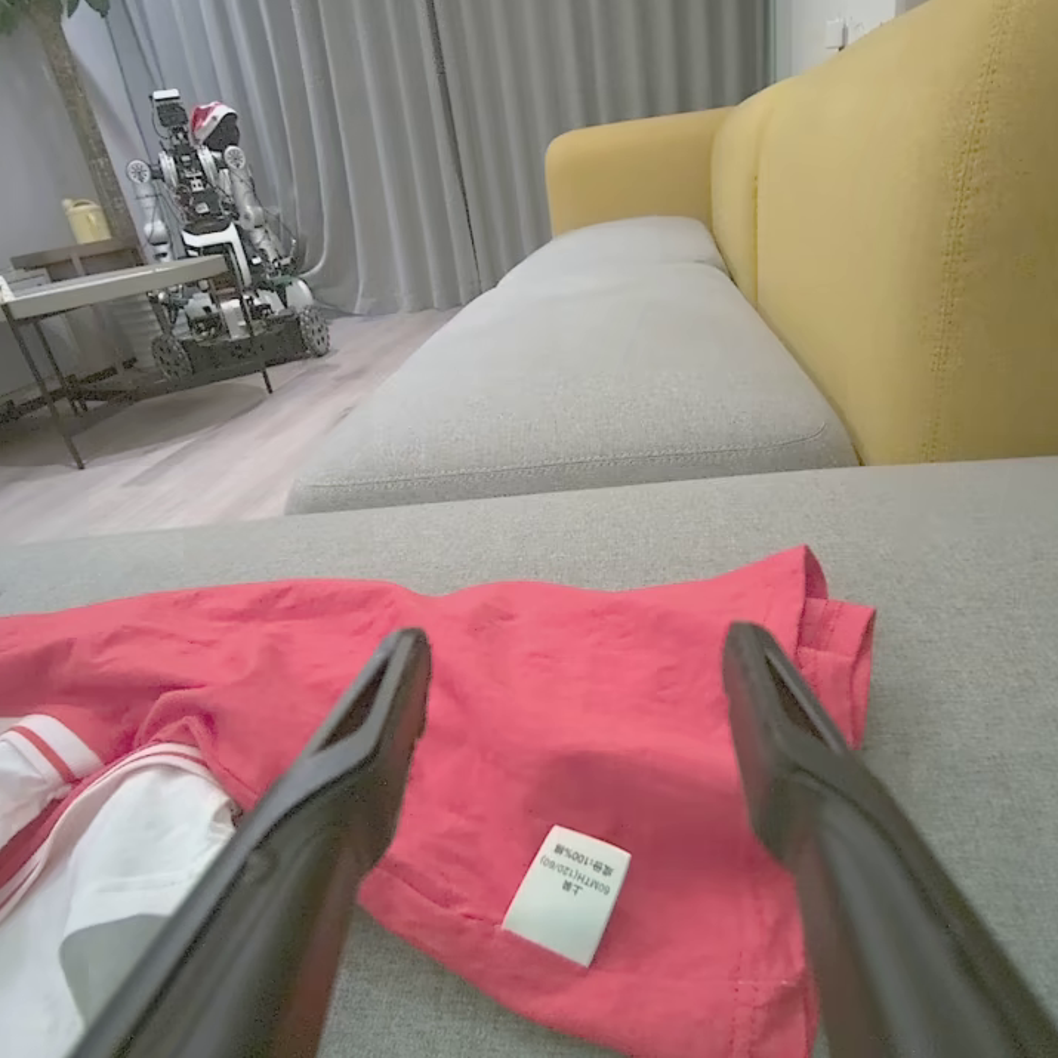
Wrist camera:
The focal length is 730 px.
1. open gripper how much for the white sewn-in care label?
25 millimeters
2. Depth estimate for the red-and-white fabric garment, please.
247 millimeters
